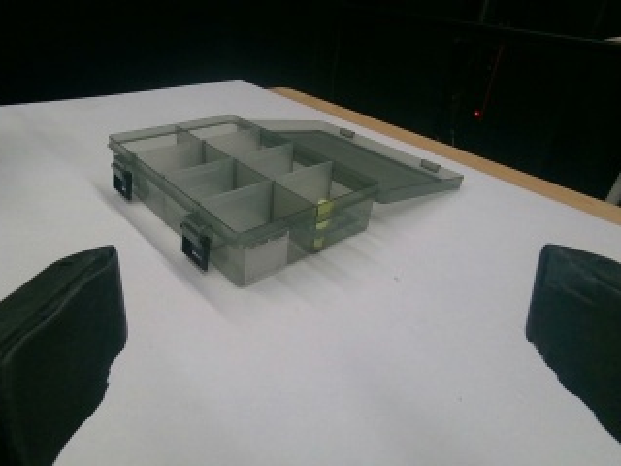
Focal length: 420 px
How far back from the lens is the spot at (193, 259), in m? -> Somewhere near 0.275 m.
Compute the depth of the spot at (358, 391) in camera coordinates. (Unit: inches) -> Estimated at 8.3 in.
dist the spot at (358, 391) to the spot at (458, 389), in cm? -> Just about 5.2 cm.
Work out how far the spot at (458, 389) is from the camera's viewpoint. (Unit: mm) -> The spot at (458, 389) sits about 217 mm away.
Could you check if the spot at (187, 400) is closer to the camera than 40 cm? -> Yes.
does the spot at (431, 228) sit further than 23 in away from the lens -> No.
